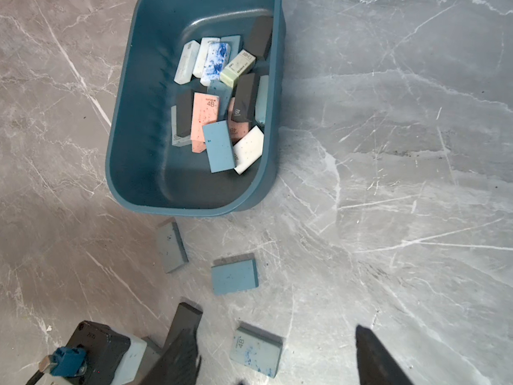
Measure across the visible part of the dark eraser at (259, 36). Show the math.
True size ~ 4.6 cm
Edge pixels: (254, 55), (265, 16)
Size in the image = sqrt((265 - 254)**2 + (55 - 16)**2) = 41 px
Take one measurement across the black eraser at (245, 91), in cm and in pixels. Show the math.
True size ~ 4.8 cm
Edge pixels: (241, 122), (248, 73)
Size in the image = sqrt((248 - 241)**2 + (122 - 73)**2) = 49 px
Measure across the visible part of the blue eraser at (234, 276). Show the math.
True size ~ 4.6 cm
Edge pixels: (212, 281), (257, 272)
Size in the image = sqrt((257 - 212)**2 + (281 - 272)**2) = 46 px
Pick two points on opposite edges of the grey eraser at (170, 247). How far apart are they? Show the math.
True size ~ 4.5 cm
Edge pixels: (163, 225), (177, 268)
Size in the image = sqrt((177 - 163)**2 + (268 - 225)**2) = 45 px
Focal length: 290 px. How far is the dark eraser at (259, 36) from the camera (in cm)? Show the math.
Depth = focal length * true size / size in the image = 290 * 4.6 / 41 = 32.5 cm
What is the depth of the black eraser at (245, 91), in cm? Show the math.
Depth = focal length * true size / size in the image = 290 * 4.8 / 49 = 28.4 cm
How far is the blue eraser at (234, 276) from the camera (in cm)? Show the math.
Depth = focal length * true size / size in the image = 290 * 4.6 / 46 = 29.0 cm
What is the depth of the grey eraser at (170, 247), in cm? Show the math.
Depth = focal length * true size / size in the image = 290 * 4.5 / 45 = 29.0 cm
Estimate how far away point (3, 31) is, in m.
0.482
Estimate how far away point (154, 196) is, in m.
0.306
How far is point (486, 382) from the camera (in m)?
0.216
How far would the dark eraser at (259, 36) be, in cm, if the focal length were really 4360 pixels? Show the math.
Depth = focal length * true size / size in the image = 4360 * 4.6 / 41 = 489.2 cm
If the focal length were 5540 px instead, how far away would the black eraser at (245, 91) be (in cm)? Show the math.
Depth = focal length * true size / size in the image = 5540 * 4.8 / 49 = 542.7 cm
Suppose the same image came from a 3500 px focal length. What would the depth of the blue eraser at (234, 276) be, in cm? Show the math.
Depth = focal length * true size / size in the image = 3500 * 4.6 / 46 = 350.0 cm
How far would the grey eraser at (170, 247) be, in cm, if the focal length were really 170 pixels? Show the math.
Depth = focal length * true size / size in the image = 170 * 4.5 / 45 = 17.0 cm
